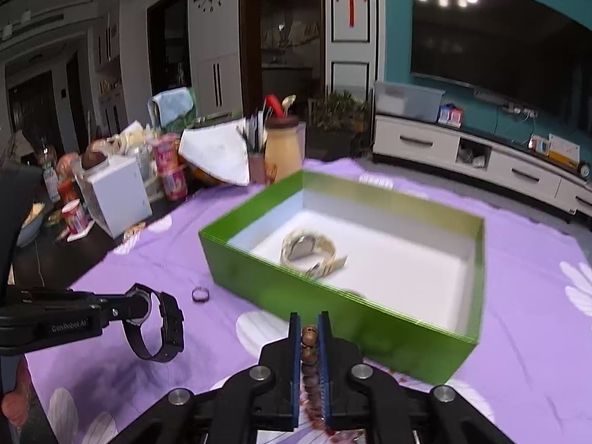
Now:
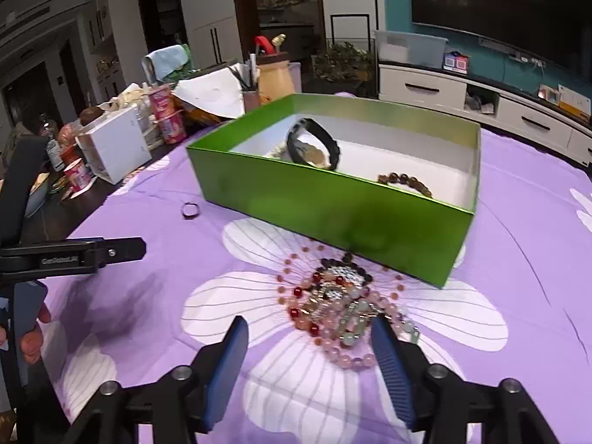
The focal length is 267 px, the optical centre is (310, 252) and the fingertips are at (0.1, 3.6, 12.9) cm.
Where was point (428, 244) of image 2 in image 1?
[432, 354]
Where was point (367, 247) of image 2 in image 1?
[375, 350]
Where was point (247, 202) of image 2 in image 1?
[258, 293]
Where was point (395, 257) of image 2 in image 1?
[401, 361]
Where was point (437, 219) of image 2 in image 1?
[444, 343]
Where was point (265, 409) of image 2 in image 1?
out of view
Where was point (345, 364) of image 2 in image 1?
out of view
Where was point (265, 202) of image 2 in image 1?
[277, 296]
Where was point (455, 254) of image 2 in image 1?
[457, 367]
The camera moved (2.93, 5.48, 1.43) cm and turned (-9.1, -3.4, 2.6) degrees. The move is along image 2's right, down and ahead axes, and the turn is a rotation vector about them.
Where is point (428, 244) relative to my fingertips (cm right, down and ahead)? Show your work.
Same point in image 1: (432, 354)
Lens distortion: too large to triangulate
Depth ≈ 16.9 cm
Right of the camera ≈ 8.0 cm
Down from the camera ≈ -0.6 cm
From the fingertips = (right, down, depth) - fingertips = (8.0, -0.6, 16.9) - (0.1, 3.6, 12.9) = (7.9, -4.2, 4.0) cm
Between the fingers? no
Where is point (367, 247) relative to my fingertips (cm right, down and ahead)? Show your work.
Same point in image 1: (375, 350)
Lens distortion: too large to triangulate
Depth ≈ 20.6 cm
Right of the camera = (x - centre x) * depth / focal length = (367 - 310) * 20.6 / 267 = 4.4 cm
Down from the camera = (y - centre y) * depth / focal length = (247 - 252) * 20.6 / 267 = -0.4 cm
From the fingertips = (right, down, depth) - fingertips = (4.4, -0.4, 20.6) - (0.1, 3.6, 12.9) = (4.3, -4.0, 7.7) cm
Between the fingers? no
